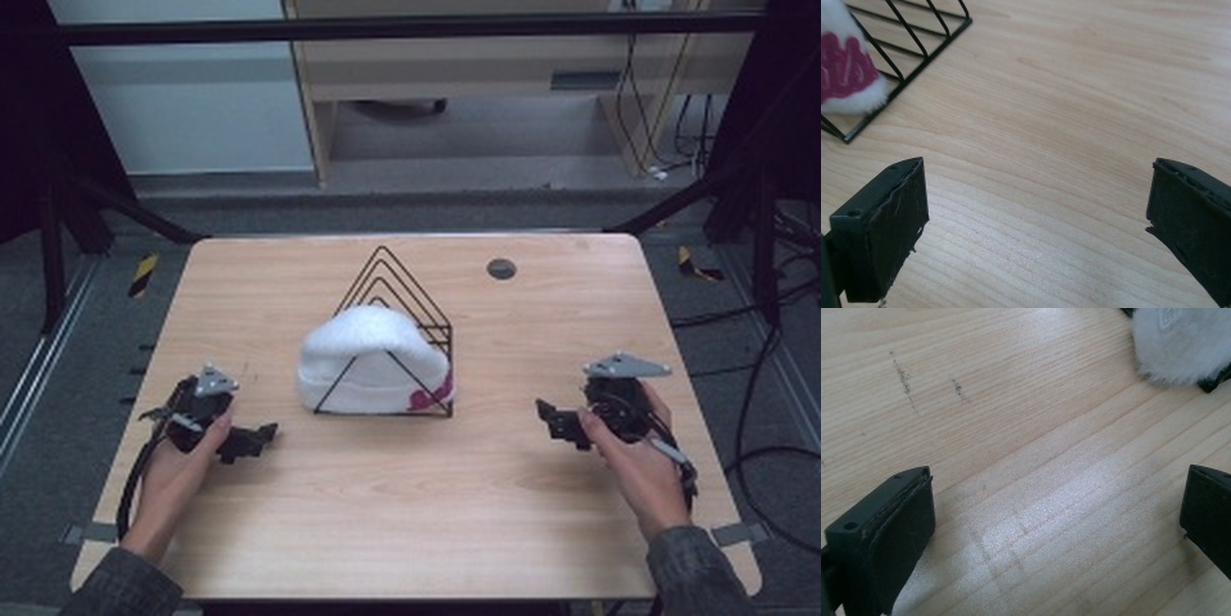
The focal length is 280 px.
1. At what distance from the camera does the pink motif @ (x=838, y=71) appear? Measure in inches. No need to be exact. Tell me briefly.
Looking through the camera, the pink motif @ (x=838, y=71) is about 7 inches away.
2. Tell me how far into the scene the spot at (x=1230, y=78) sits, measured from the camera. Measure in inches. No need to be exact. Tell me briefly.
The camera sees the spot at (x=1230, y=78) at a depth of 8 inches.
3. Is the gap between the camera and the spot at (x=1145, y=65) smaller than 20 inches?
Yes
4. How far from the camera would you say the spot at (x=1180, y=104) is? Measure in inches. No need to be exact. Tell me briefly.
The camera is separated from the spot at (x=1180, y=104) by 8 inches.
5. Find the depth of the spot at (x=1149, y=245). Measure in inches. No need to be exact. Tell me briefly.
In this image, the depth of the spot at (x=1149, y=245) is roughly 6 inches.
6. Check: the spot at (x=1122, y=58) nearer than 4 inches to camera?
No
